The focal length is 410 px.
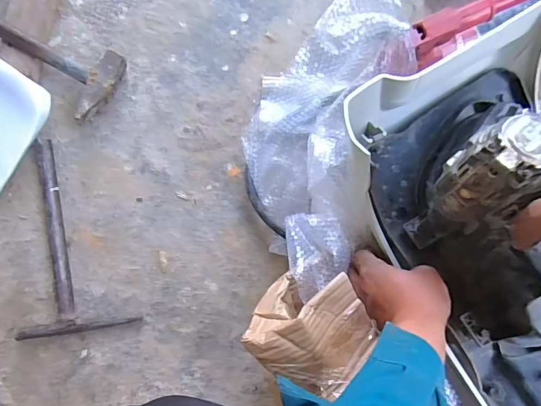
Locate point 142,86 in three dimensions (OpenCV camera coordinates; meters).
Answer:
(-0.215, -0.190, 0.680)

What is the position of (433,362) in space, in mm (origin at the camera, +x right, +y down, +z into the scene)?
(138, 140, 365)

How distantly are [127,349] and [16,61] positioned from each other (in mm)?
487

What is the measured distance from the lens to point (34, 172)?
2.045ft

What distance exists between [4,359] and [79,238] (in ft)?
0.712

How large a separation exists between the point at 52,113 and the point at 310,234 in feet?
1.534

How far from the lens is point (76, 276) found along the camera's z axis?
59.6 centimetres

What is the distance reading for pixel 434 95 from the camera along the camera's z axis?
52.5cm

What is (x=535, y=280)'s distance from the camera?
45.2cm

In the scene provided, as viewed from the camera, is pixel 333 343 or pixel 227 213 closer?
pixel 333 343

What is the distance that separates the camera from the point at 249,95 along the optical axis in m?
0.688

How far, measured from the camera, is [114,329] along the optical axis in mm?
569

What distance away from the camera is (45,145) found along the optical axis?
2.044 feet

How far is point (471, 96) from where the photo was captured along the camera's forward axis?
56.9cm

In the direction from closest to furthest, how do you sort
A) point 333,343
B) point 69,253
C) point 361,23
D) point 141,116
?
point 333,343, point 361,23, point 69,253, point 141,116

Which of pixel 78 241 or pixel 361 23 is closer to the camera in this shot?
pixel 361 23

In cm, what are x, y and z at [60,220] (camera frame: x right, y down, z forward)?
(-32.9, 2.8, 60.3)

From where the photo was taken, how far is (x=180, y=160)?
25.66 inches

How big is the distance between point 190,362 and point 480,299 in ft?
1.297

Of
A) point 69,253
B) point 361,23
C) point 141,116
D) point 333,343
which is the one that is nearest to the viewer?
point 333,343

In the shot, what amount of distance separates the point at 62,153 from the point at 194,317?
34.0cm

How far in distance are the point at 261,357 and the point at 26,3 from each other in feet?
2.187

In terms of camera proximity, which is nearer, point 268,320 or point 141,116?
point 268,320
